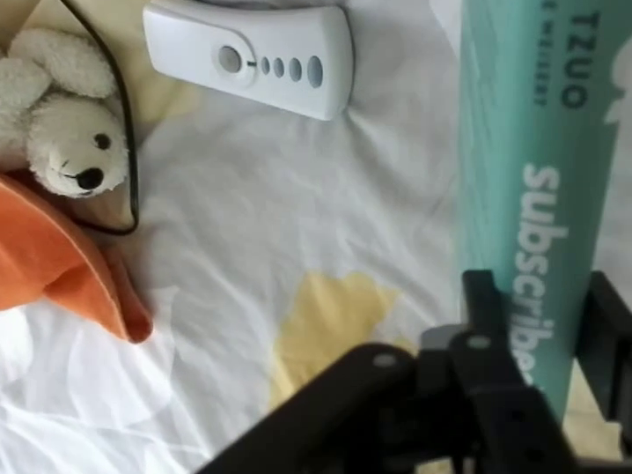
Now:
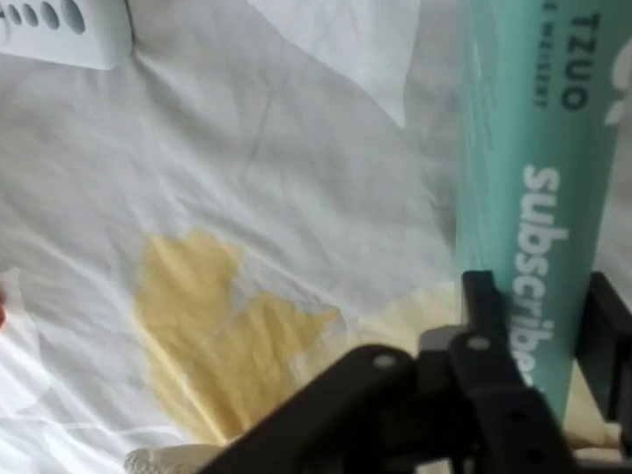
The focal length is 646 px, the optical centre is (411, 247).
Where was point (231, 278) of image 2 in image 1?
[375, 322]
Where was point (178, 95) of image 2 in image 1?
[378, 150]
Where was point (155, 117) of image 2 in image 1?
[351, 167]
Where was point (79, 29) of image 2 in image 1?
[316, 84]
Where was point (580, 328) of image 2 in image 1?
on the gripper
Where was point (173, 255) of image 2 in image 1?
[328, 294]
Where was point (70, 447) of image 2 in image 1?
[166, 469]
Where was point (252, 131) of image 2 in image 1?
[436, 190]
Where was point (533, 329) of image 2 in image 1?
moved
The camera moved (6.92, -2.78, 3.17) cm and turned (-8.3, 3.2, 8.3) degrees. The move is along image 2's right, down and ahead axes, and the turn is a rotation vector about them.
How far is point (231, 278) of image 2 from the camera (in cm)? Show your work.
Match in image 1: (375, 322)
Lens distortion: small
With the camera's turn undone = (375, 322) rotated by (8.3, -3.2, -8.3) degrees = (344, 236)
Shift in x = 344 - 231 = 113 px
Pixels from centre = 344 - 411 = -67 px
Depth = (focal length * move right - pixels from centre * move ahead) / shift = (646 * 6.92 - (-67) * 3.17) / 113 = (4470.32 - (-212.39)) / 113 = 4682.71 / 113 = 41.4 cm
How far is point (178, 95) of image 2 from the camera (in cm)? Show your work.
Match in image 1: (378, 150)
Lens distortion: small
With the camera's turn undone = (378, 150) rotated by (8.3, -3.2, -8.3) degrees = (319, 60)
Shift in x = 319 - 178 = 141 px
Pixels from centre = 319 - 411 = -92 px
Depth = (focal length * move right - pixels from centre * move ahead) / shift = (646 * 6.92 - (-92) * 3.17) / 141 = (4470.32 - (-291.64)) / 141 = 4761.96 / 141 = 33.8 cm
